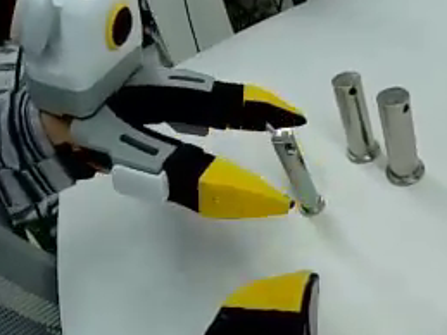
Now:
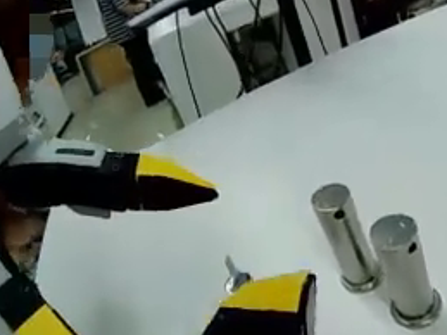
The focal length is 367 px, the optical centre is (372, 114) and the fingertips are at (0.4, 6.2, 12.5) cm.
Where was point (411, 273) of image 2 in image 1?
[403, 135]
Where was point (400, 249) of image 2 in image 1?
[397, 107]
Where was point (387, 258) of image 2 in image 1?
[386, 119]
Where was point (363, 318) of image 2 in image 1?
[363, 183]
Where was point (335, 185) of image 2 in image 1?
[349, 73]
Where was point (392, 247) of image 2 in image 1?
[391, 106]
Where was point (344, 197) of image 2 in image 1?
[356, 80]
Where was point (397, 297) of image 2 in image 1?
[391, 161]
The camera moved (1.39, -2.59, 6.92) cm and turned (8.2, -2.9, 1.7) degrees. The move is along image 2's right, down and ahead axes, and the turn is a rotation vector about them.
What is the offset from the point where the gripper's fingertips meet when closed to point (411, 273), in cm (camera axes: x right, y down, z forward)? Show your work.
Match in image 1: (403, 135)
Lens distortion: too large to triangulate
Depth by eye ≈ 14.2 cm
Right of the camera ≈ 1.6 cm
Down from the camera ≈ 6.6 cm
From the fingertips = (right, down, depth) − fingertips = (1.6, 6.6, 14.2) − (0.4, 6.2, 12.5) = (1.2, 0.4, 1.7) cm
Is that point where the fingertips would close? no
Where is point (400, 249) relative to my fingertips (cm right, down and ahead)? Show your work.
Match in image 1: (397, 107)
Lens distortion: too large to triangulate
Depth by eye ≈ 13.3 cm
Right of the camera ≈ 1.1 cm
Down from the camera ≈ 5.1 cm
From the fingertips = (right, down, depth) − fingertips = (1.1, 5.1, 13.3) − (0.4, 6.2, 12.5) = (0.7, -1.1, 0.8) cm
Is that point where the fingertips would close? maybe
